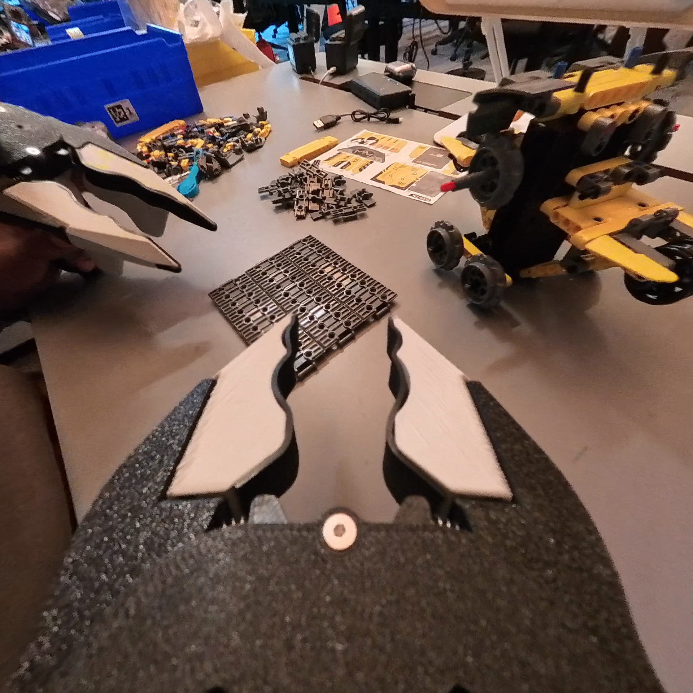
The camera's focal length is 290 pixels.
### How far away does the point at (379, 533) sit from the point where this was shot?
about 5.2 cm

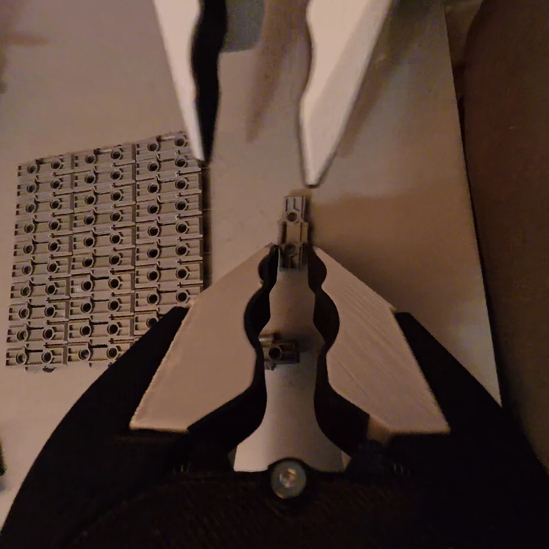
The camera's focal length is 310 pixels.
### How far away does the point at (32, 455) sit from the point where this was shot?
about 17.3 cm

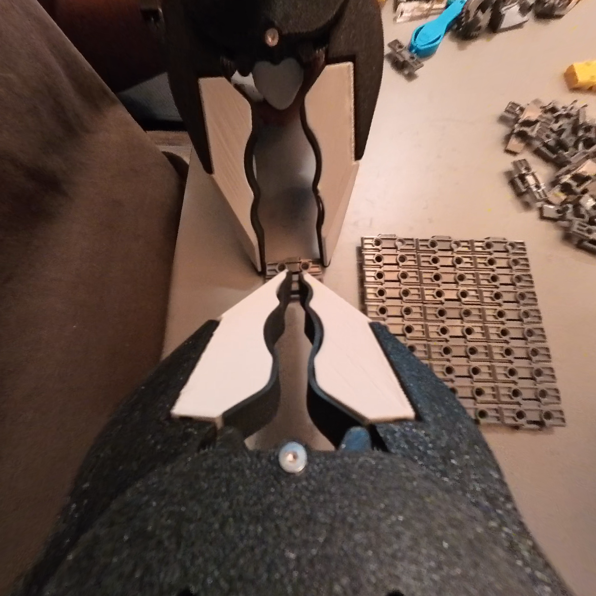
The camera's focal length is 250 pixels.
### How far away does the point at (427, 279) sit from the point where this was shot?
about 16.9 cm

